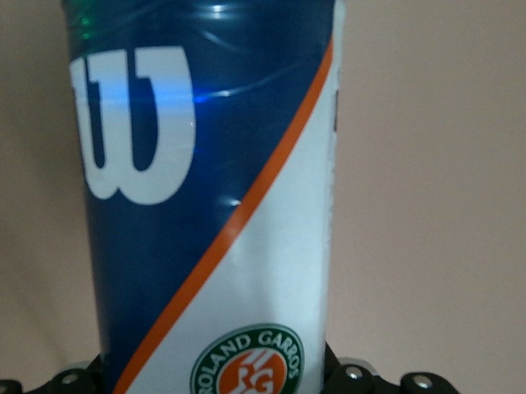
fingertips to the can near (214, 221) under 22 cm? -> yes
